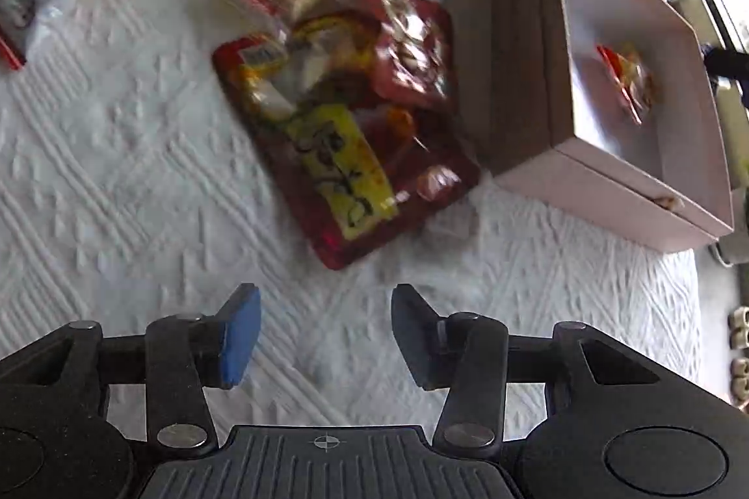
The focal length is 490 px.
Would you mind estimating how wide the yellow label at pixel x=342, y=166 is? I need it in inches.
1.3
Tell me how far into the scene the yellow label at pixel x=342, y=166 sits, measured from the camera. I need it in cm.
22.7
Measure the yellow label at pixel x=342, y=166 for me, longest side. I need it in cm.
6.3
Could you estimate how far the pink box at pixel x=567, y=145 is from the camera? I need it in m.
0.223
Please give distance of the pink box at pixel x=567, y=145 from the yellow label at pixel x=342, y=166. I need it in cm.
11.4
